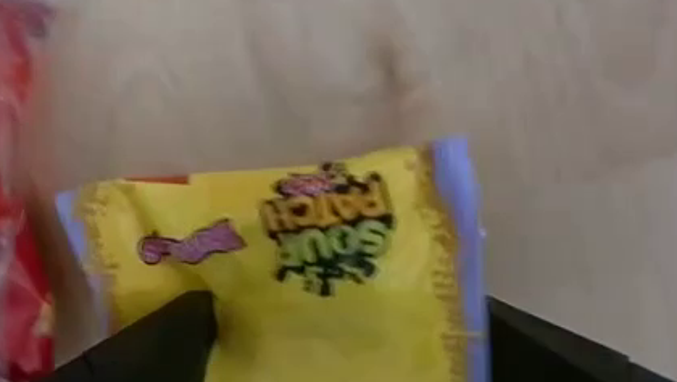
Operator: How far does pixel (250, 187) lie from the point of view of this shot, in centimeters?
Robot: The estimated depth of pixel (250, 187) from the camera is 8.5 centimeters.
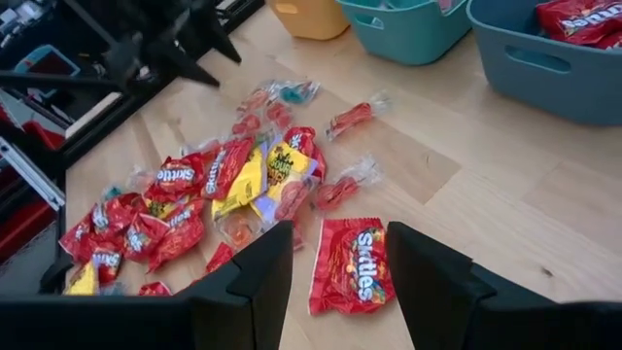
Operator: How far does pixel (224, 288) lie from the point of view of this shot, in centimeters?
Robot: The estimated depth of pixel (224, 288) from the camera is 6.1 centimeters.
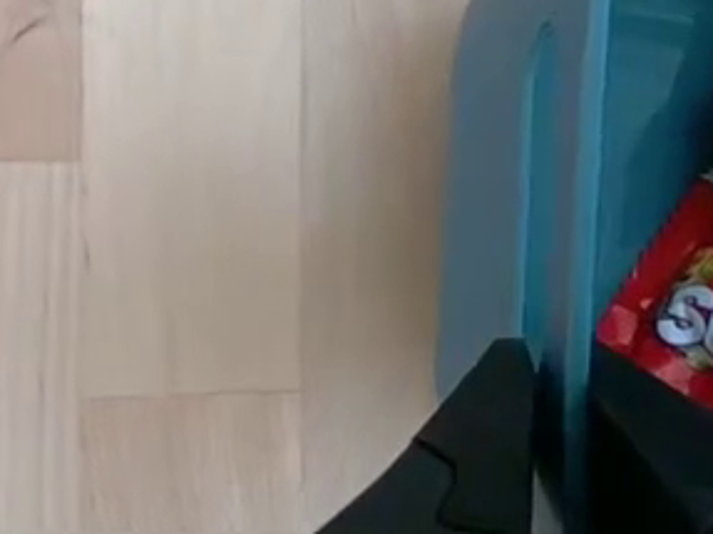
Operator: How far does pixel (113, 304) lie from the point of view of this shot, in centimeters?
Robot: The estimated depth of pixel (113, 304) from the camera is 18.0 centimeters.
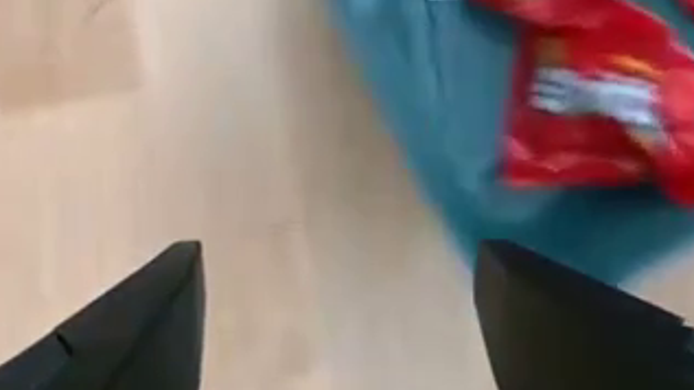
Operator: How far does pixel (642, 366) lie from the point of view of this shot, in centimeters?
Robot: The estimated depth of pixel (642, 366) from the camera is 7.2 centimeters.
